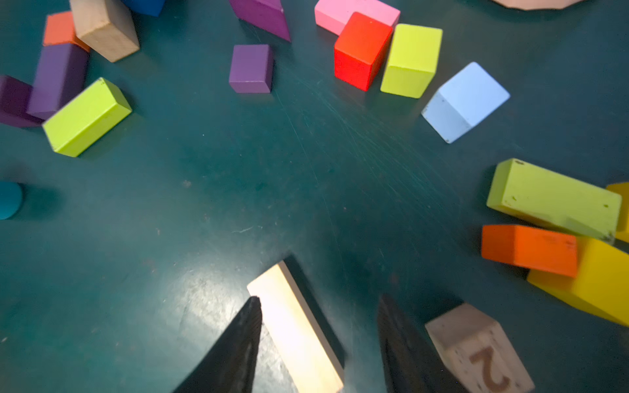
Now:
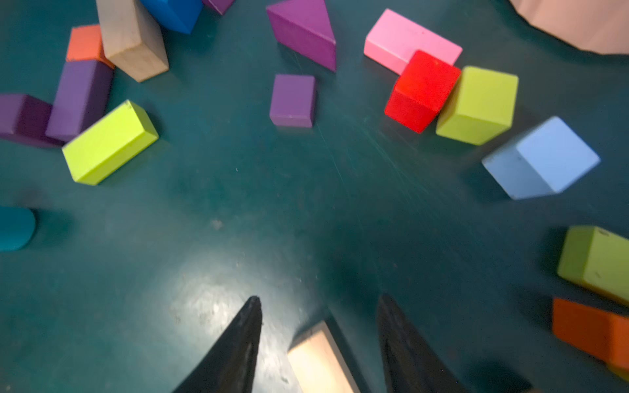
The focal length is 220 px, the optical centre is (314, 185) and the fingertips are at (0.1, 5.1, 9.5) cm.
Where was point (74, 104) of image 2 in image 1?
[52, 84]
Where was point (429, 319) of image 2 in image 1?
[375, 252]
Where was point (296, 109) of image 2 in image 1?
[253, 75]
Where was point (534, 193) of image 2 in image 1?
[460, 133]
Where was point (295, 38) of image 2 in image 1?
[250, 11]
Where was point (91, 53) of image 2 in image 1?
[66, 37]
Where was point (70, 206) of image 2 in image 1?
[53, 177]
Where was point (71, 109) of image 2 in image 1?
[50, 89]
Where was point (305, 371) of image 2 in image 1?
[266, 305]
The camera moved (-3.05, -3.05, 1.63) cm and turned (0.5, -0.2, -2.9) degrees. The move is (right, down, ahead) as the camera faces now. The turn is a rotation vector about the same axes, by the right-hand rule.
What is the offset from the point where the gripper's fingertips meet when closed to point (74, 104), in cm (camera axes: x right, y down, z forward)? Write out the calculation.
In image 1: (52, 84)
Lens distortion: small
Corrected for the turn = (52, 84) rotated by (-0.5, 0.2, 2.9) degrees = (60, 74)
Parallax in y = 74 - 104 = -30 px
Pixels from centre = 74 - 185 = -111 px
Depth = (focal length · move down - pixels from centre · move ahead) / parallax = (220 · (-3.05) - (-111) · 1.63) / (-30) = (-671 - (-180.93)) / (-30) = -490.07 / (-30) = 16.3 cm
Right of the camera ≈ -17.9 cm
Down from the camera ≈ -5.5 cm
From the fingertips = (right, down, depth) - fingertips = (-17.9, -5.5, 16.3) - (0.1, 5.1, 9.5) = (-18.0, -10.6, 6.8) cm
Between the fingers? no
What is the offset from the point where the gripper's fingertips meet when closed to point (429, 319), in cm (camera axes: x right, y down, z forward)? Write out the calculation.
In image 1: (375, 252)
Lens distortion: small
Corrected for the turn = (375, 252) rotated by (-0.5, 0.2, 2.9) degrees = (372, 257)
Parallax in y = 257 - 319 = -62 px
Pixels from centre = 257 - 185 = 72 px
Depth = (focal length · move down - pixels from centre · move ahead) / parallax = (220 · (-3.05) - 72 · 1.63) / (-62) = (-671 - 117.36) / (-62) = -788.36 / (-62) = 12.7 cm
Right of the camera ≈ 6.6 cm
Down from the camera ≈ 7.2 cm
From the fingertips = (right, down, depth) - fingertips = (6.6, 7.2, 12.7) - (0.1, 5.1, 9.5) = (6.5, 2.1, 3.2) cm
Between the fingers? no
